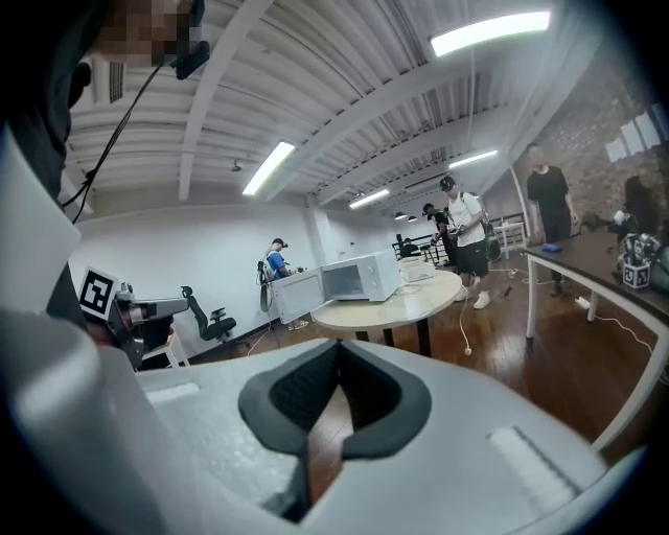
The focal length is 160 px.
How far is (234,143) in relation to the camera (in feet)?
5.074

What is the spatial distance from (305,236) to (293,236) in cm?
39.0

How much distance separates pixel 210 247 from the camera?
2270mm

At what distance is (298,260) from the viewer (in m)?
3.681

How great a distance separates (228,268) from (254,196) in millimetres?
1561

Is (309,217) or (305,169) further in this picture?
(309,217)

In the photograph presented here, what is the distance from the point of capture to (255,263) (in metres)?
2.871

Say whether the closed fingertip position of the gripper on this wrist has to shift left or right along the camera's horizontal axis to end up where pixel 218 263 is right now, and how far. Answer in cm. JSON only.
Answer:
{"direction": "left", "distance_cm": 209.3}

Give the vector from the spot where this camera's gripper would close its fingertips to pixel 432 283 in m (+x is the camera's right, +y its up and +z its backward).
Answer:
(0.529, -0.058, -0.710)

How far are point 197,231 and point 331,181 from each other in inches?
118.82

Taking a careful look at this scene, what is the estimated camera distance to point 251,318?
8.553 ft

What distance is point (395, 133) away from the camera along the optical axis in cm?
215.4

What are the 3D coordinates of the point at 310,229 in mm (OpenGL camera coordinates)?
(-763, 919, -4075)

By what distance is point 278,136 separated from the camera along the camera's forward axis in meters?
1.721

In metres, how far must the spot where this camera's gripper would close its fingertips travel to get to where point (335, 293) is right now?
0.886

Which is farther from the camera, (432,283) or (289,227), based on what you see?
(289,227)

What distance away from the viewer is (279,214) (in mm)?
3393

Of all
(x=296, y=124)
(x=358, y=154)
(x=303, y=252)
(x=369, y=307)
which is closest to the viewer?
(x=369, y=307)

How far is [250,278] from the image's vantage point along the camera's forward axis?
2.749 metres

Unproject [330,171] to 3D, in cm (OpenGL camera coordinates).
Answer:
(-19.5, 198.7, -311.5)

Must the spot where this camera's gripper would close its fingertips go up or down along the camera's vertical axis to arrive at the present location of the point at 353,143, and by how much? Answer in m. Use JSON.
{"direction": "up", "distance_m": 2.108}

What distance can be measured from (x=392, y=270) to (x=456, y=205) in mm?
1391

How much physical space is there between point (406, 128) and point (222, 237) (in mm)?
3700

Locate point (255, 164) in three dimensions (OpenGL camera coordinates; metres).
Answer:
(-1.373, 1.623, -2.143)

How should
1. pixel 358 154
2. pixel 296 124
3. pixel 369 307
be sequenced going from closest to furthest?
pixel 369 307
pixel 296 124
pixel 358 154

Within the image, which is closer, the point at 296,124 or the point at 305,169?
the point at 296,124

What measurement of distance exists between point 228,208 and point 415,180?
4684 mm
